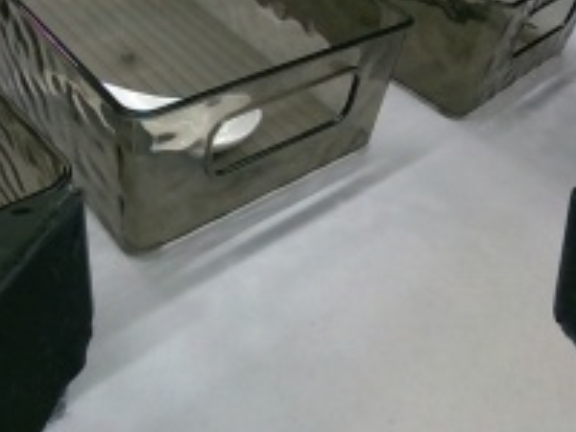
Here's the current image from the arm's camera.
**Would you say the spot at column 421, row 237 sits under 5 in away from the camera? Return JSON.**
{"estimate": false}

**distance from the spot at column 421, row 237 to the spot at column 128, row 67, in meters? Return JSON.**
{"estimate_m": 0.187}

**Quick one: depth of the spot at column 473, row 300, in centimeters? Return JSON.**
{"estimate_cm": 27.3}

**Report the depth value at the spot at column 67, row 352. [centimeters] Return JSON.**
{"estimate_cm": 9.1}

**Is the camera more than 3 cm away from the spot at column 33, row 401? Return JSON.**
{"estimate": true}

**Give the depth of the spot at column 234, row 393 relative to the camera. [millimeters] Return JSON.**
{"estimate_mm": 225}

